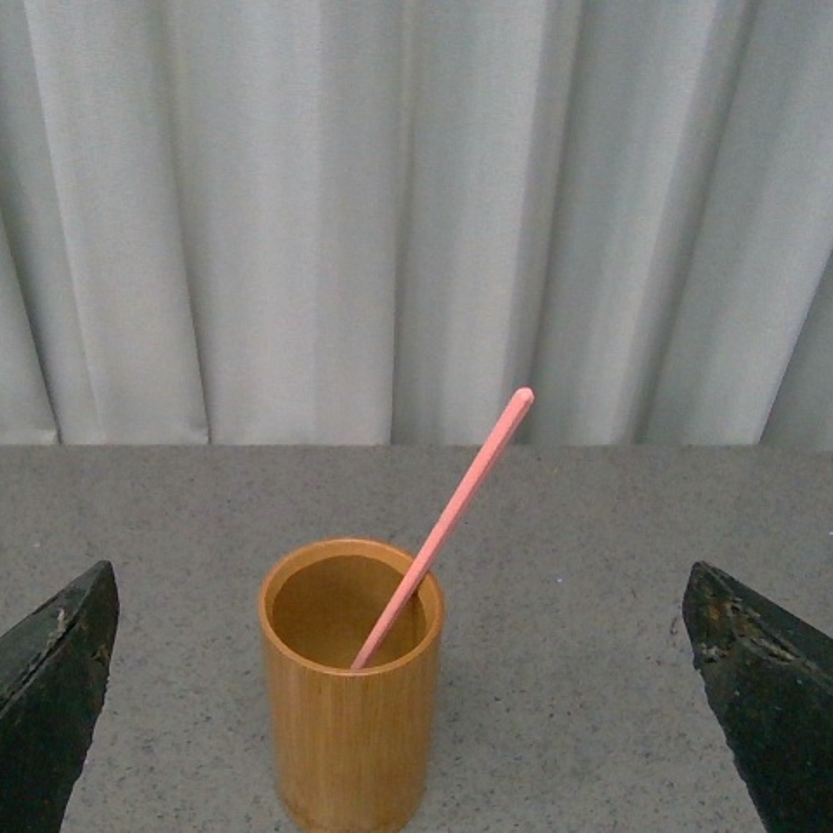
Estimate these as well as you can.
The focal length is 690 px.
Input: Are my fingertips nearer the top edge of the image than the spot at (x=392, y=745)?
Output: Yes.
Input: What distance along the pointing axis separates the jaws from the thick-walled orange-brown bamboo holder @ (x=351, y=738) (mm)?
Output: ~107 millimeters.
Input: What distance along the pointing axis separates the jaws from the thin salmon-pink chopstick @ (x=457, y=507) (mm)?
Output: ~166 millimeters.
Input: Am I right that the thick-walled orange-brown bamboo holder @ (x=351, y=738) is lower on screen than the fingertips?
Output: Yes.
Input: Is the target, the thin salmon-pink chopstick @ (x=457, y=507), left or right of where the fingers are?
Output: Right.
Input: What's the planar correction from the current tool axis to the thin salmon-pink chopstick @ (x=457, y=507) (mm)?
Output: 46 millimeters to the right, then 112 millimeters down.
